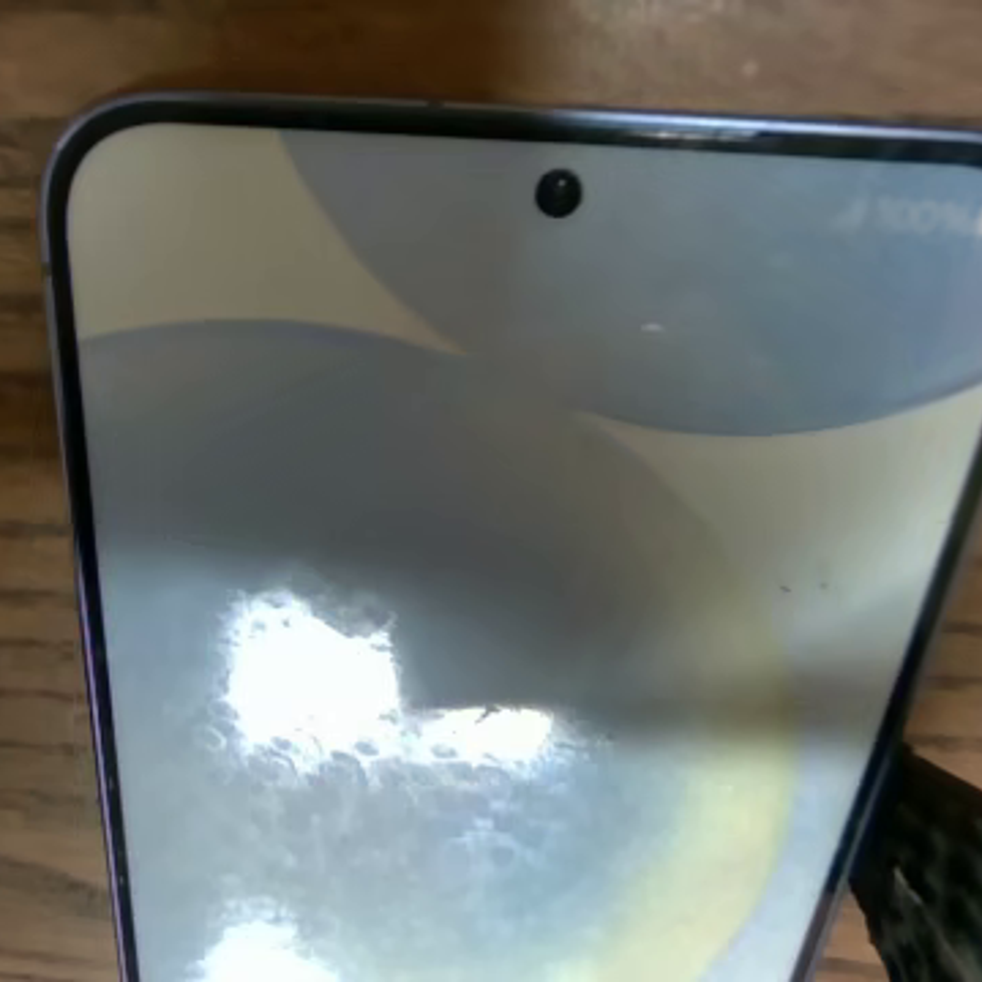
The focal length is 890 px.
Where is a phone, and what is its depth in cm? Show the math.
Pixel: (538, 383)
Opposite edges: (75, 537), (964, 537)
Span in the image = 964 - 75 = 889 px
Physical span ≈ 7.3 cm
Distance = focal length · physical span / span in the image = 890 · 7.3 / 889 = 7.3 cm
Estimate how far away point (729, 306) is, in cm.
6.4
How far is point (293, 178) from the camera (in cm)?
6.2
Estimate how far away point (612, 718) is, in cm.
8.0
